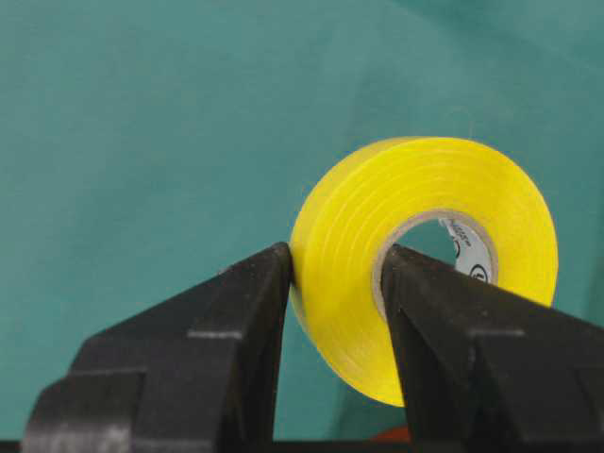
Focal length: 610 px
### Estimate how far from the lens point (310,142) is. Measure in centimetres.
24

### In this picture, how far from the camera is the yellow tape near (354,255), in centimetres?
14

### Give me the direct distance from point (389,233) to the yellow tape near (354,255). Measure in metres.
0.01

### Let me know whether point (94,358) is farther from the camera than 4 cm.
Yes.

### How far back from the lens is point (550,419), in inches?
3

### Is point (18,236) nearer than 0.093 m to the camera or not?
No.

